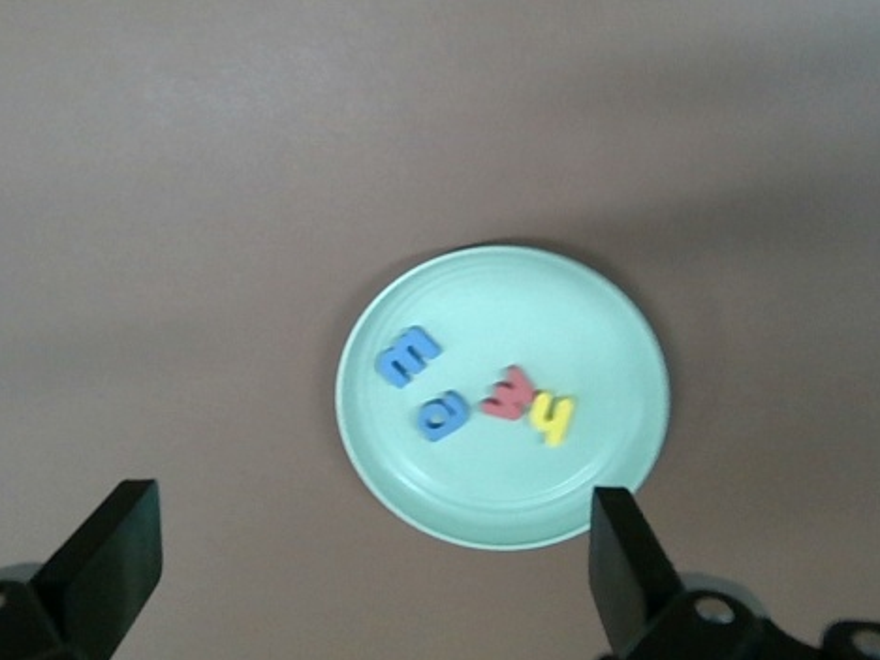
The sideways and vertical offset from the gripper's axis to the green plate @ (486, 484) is 51 mm right and 121 mm down.
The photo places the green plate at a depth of 479 mm.
